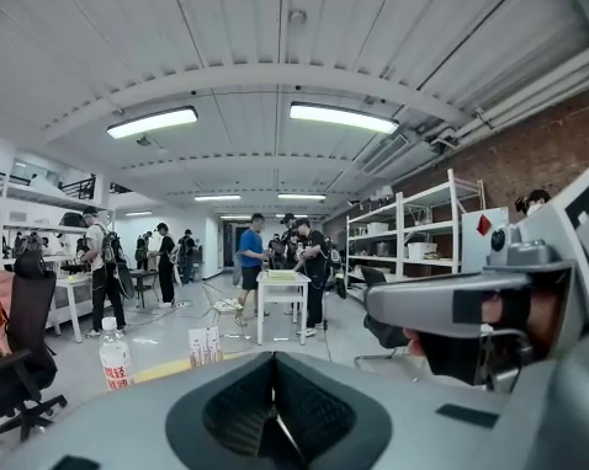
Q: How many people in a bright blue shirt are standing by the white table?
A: One
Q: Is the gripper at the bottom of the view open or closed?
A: The gripper looks closed, with its dark jaws meeting at the tip.
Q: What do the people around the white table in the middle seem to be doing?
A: Working on something at the table
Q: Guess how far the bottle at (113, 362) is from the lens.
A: The camera sees the bottle at (113, 362) at a depth of 0.21 m.
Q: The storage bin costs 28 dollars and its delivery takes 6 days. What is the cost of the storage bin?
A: 28 dollars
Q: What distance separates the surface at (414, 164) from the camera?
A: The range from the camera to the surface at (414, 164) is 2.99 m.
